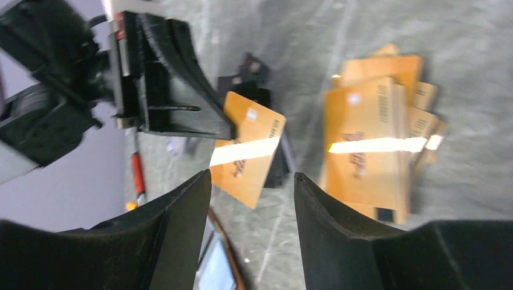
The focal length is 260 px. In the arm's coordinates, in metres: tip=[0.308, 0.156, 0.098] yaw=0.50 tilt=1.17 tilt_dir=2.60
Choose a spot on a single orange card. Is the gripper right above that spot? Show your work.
Single orange card: pixel (248, 154)
Where the gripper would land: (334, 171)
Gap right in the picture ≈ -0.047 m
Gap up in the picture ≈ 0.013 m
Picture right, in the arm's axes = (cos(yaw), sin(yaw)) = (cos(0.50), sin(0.50)) = (0.878, 0.479)
Picture up, in the arm's axes = (-sin(yaw), cos(yaw)) = (-0.479, 0.878)
Move = gap right * picture right + gap up * picture up = -0.047 * (0.878, 0.479) + 0.013 * (-0.479, 0.878) = (-0.047, -0.011) m
Goal = tip + move = (0.308, 0.156) + (-0.047, -0.011) = (0.261, 0.145) m
Length of the move = sqrt((-0.047)^2 + (-0.011)^2) = 0.048 m
Lined up (within 0.02 m)? 0.048 >= 0.02, so no
